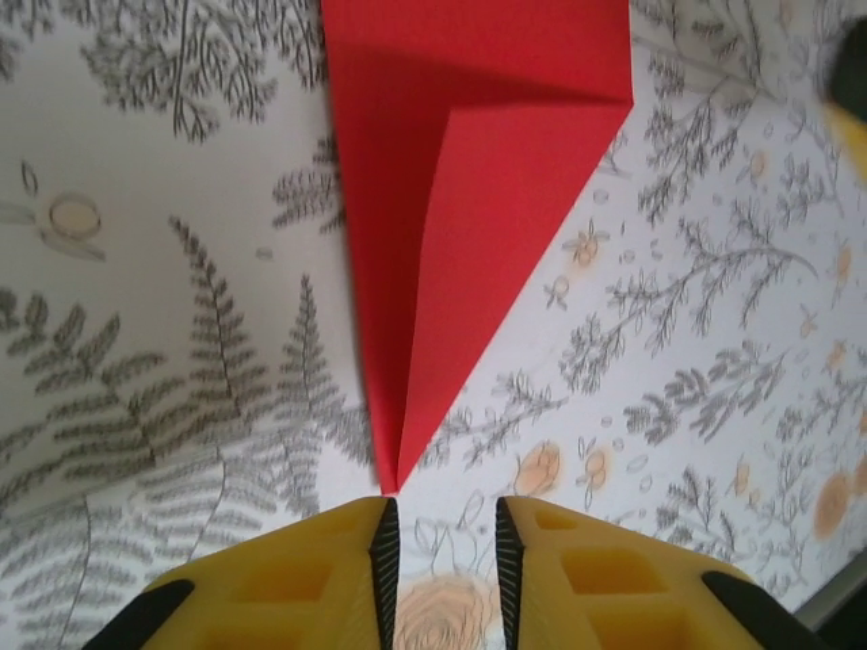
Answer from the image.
The TCP must translate sideways to align with the white floral-printed table cover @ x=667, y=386, by 3 inches to the right.
The remaining forward travel before the fingers are even with the white floral-printed table cover is 4 inches.
Measured from the fingertips, the red paper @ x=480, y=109 is 4 inches away.
